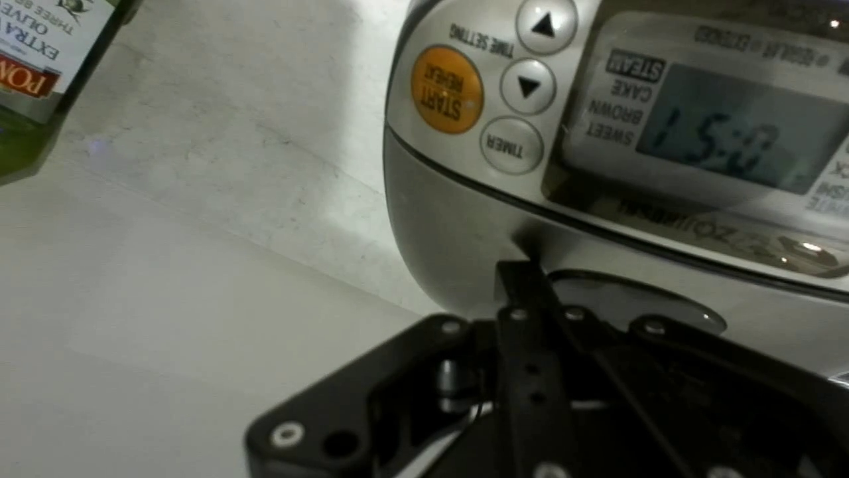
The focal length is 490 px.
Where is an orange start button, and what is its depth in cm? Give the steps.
Position in the image: (448, 89)
Opposite edges: (447, 46), (447, 133)
Apparent size = 133 − 46 = 87 px
Actual size ≈ 2.5 cm
Distance = focal length × actual size / apparent size = 490 × 2.5 / 87 = 14.1 cm
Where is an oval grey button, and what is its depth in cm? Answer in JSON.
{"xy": [637, 301], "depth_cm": 16.5}
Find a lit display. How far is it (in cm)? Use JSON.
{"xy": [736, 126], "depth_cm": 12.3}
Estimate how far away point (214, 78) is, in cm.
59.6
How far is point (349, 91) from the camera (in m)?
0.52
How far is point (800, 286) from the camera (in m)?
0.14
